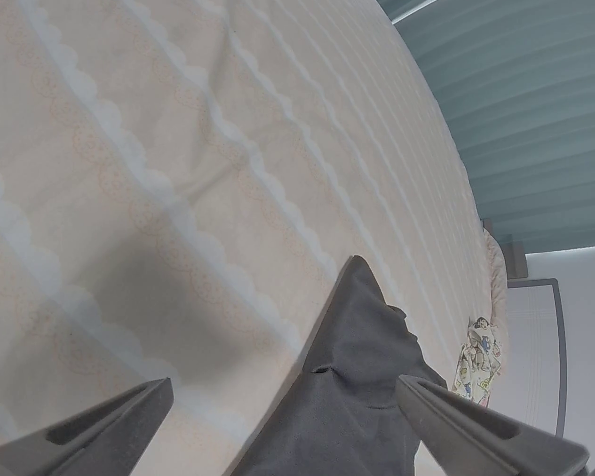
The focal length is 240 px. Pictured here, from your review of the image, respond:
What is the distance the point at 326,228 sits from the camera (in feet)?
0.77

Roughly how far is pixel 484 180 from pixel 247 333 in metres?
1.83

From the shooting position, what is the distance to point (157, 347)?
11.3cm

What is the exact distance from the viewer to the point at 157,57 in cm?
14.2

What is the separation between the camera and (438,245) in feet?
1.63

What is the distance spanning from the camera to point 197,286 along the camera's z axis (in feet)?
0.46

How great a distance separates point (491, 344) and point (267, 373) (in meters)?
0.80

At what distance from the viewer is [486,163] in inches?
51.78

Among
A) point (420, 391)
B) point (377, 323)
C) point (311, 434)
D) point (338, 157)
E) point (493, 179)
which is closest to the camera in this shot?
point (420, 391)

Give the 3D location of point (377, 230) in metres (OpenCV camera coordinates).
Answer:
(0.101, -0.010, 0.306)

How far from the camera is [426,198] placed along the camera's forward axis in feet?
1.61

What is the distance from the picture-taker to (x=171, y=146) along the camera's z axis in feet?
0.47

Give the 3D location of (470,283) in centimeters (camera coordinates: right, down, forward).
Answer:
(60.3, 14.4, 74.2)

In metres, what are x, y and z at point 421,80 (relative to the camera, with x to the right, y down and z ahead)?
(0.510, -0.653, 0.861)

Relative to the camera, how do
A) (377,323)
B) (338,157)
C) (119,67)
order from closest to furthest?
(119,67) → (377,323) → (338,157)

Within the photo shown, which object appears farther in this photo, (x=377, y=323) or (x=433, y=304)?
(x=433, y=304)

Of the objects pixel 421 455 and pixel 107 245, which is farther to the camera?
pixel 421 455

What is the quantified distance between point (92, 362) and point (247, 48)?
0.28 meters

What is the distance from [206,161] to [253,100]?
83mm

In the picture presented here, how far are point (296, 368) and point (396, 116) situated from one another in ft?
1.63

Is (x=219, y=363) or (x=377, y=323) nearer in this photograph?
(x=219, y=363)

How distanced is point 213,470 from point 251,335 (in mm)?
98

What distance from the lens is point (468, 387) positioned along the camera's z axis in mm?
500
